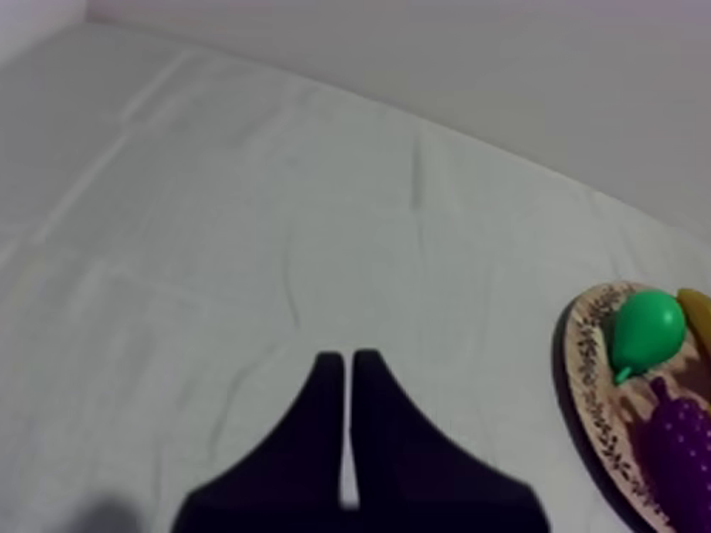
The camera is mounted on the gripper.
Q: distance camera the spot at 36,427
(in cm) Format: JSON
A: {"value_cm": 26.4}
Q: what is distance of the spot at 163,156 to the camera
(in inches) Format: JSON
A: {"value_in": 17.9}
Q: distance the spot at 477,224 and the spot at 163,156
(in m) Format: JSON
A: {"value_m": 0.299}
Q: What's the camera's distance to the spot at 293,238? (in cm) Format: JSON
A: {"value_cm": 42.7}
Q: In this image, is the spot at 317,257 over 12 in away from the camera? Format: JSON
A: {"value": true}
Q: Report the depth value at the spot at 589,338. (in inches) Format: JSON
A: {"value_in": 16.8}
